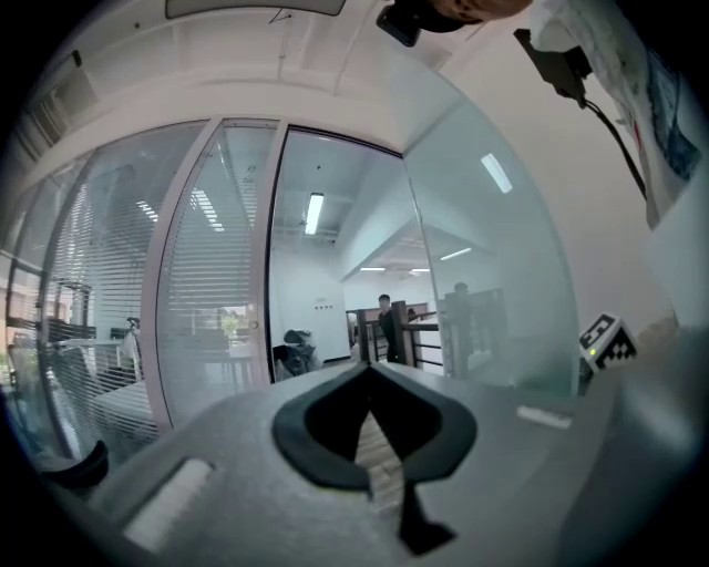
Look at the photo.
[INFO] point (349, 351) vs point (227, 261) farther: point (349, 351)
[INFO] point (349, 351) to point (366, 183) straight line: 359.6 cm
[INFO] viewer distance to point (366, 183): 258.2 cm
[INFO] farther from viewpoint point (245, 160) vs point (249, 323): point (245, 160)
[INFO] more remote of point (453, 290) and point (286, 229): point (286, 229)
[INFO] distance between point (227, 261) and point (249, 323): 23.3 cm
